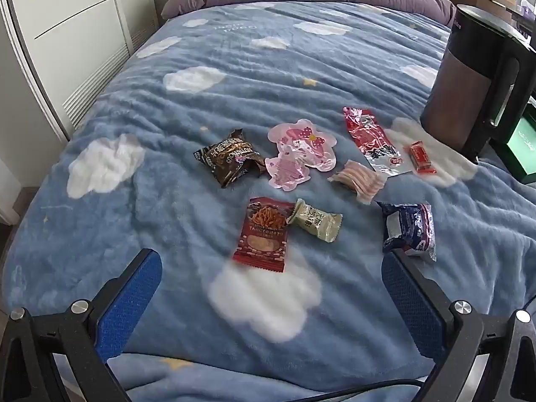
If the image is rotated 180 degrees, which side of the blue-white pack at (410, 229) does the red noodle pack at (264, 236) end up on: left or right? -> right
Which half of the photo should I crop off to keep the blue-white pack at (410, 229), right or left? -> left
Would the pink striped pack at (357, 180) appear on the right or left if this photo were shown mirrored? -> left
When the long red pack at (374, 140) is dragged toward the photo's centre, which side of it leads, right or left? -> left
